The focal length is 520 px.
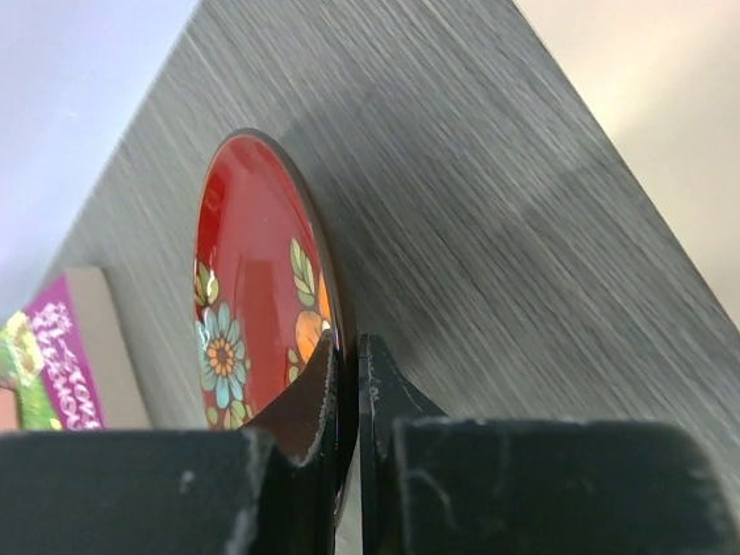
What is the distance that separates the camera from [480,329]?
0.192 meters

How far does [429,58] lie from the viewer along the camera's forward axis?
0.195 m

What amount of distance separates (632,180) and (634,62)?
0.035m

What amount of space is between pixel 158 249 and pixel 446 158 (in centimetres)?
18.6

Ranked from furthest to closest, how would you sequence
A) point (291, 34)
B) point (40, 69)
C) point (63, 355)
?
1. point (63, 355)
2. point (40, 69)
3. point (291, 34)

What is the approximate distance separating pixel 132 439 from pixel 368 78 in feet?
0.655

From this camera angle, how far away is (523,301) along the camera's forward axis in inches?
7.16

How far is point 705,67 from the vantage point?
0.475 ft

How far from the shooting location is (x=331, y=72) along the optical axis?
22.1cm

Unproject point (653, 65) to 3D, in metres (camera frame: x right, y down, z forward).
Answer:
(0.084, -0.063, 0.152)

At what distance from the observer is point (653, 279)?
159mm

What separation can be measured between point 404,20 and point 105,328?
0.252 m

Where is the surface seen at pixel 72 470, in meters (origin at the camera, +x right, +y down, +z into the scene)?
(-0.019, 0.012, 0.032)

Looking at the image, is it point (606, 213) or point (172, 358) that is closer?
point (606, 213)

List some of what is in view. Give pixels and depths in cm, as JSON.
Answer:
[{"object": "small red plate", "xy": [253, 274], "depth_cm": 20.6}]

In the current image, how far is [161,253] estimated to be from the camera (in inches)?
11.71

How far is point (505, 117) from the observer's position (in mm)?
180

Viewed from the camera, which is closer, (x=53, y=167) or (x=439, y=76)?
(x=439, y=76)
